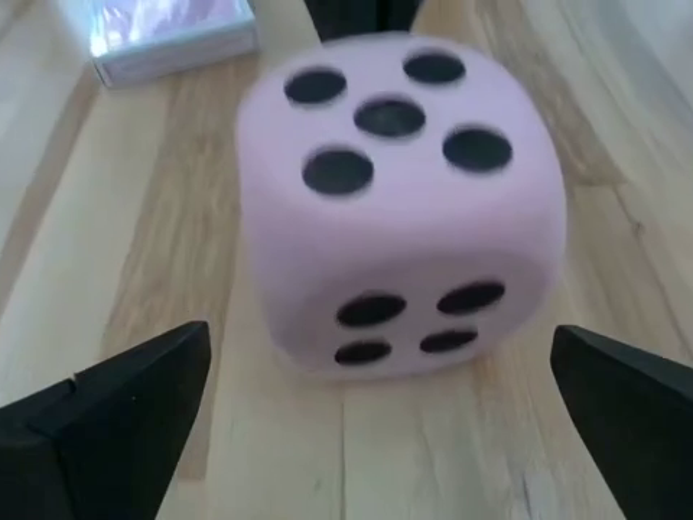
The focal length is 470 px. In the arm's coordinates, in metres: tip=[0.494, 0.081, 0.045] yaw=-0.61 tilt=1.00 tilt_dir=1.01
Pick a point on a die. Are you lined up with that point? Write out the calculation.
Die: pixel (390, 204)
Going straight down, the gripper lands at: (383, 418)
Gap right in the picture ≈ 0.002 m
Gap up in the picture ≈ 0.018 m
Picture right, in the arm's axes = (cos(yaw), sin(yaw)) = (cos(-0.61), sin(-0.61)) = (0.820, -0.573)
Picture up, in the arm's axes = (-sin(yaw), cos(yaw)) = (0.573, 0.820)
Move = gap right × picture right + gap up × picture up = 0.002 × (0.820, -0.573) + 0.018 × (0.573, 0.820) = (0.012, 0.014) m
Goal = tip + move = (0.494, 0.081) + (0.012, 0.014) = (0.506, 0.095) m
Distance to move = √(0.012² + 0.014²) = 0.018 m
Lined up (within 0.02 m)? 0.018 < 0.02, so yes
